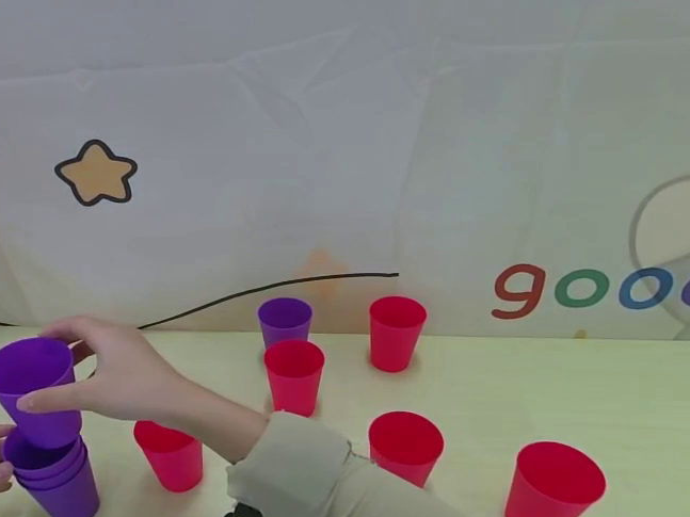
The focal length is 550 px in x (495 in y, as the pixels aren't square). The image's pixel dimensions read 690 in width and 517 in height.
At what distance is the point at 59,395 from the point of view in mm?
317

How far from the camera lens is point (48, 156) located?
0.543 metres

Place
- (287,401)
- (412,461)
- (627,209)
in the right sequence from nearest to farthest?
1. (412,461)
2. (287,401)
3. (627,209)

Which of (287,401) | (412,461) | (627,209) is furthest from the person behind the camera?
(627,209)

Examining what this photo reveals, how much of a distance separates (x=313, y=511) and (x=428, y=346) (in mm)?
406

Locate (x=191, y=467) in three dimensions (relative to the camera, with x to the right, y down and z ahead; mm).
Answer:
(-138, 212, 472)

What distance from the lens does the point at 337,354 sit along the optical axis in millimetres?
669

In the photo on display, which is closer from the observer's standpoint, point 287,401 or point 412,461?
point 412,461

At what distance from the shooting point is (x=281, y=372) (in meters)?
0.546

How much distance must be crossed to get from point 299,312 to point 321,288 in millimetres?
71

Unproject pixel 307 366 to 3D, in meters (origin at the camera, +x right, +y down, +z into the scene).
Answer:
(-0.037, 0.122, 0.550)

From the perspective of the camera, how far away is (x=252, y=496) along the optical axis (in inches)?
12.36

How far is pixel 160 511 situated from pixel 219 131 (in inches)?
16.71

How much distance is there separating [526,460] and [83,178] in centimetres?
51.6

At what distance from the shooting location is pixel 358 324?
0.686m

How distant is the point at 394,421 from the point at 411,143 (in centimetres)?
30.8

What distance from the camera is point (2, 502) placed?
453 mm

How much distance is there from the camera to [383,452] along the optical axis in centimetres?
45.4

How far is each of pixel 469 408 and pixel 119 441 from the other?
14.66 inches

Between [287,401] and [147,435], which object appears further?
[287,401]

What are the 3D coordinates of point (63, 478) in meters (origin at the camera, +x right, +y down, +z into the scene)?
(-0.224, 0.197, 0.397)

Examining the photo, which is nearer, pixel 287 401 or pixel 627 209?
pixel 287 401

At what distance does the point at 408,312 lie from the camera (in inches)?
24.13
